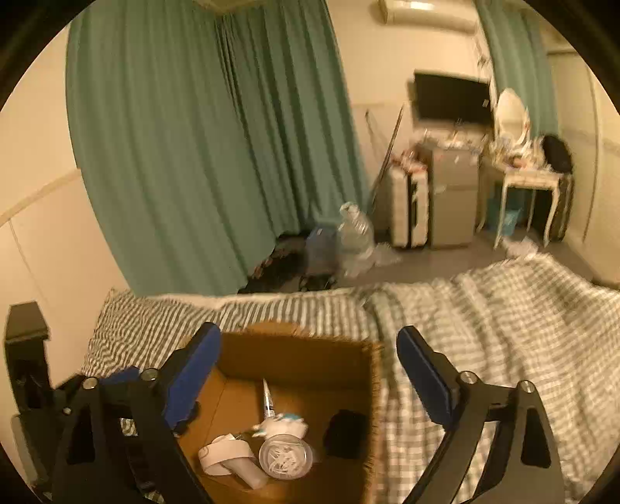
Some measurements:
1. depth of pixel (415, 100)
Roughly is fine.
154 cm
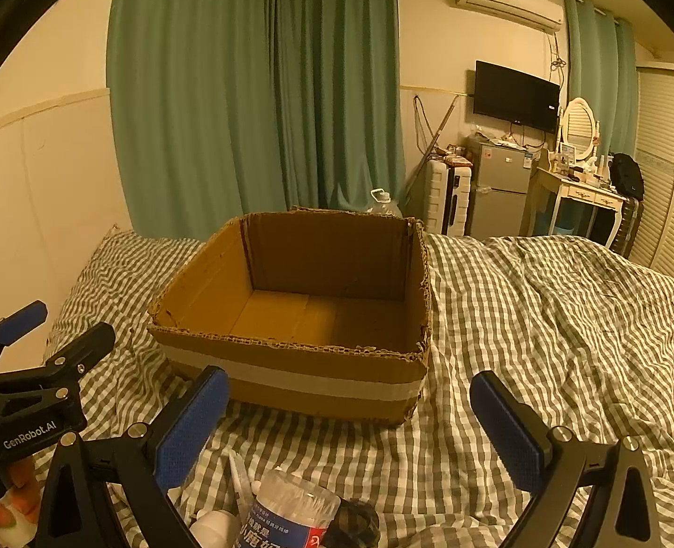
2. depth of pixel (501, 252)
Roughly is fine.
51 cm
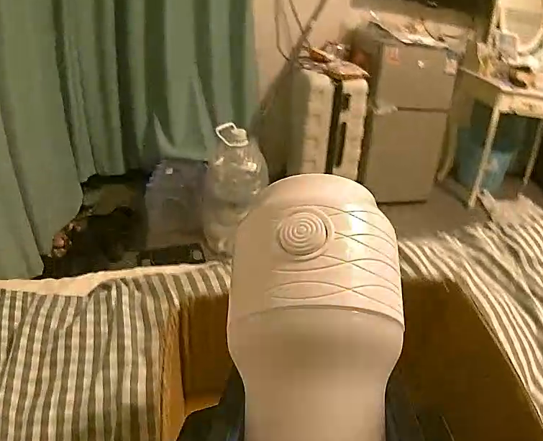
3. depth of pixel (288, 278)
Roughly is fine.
9 cm
